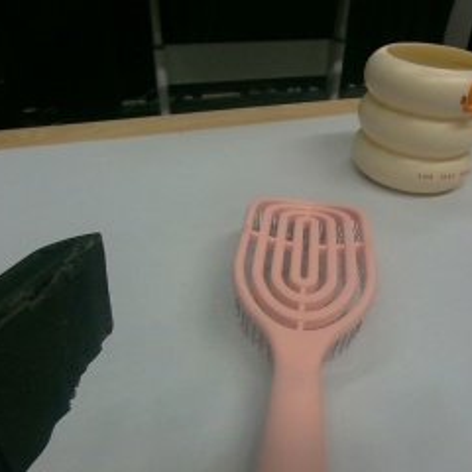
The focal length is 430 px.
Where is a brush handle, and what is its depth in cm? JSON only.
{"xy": [292, 445], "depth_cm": 15.2}
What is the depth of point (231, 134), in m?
0.427
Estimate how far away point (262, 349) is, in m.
0.212
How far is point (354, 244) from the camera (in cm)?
23.3
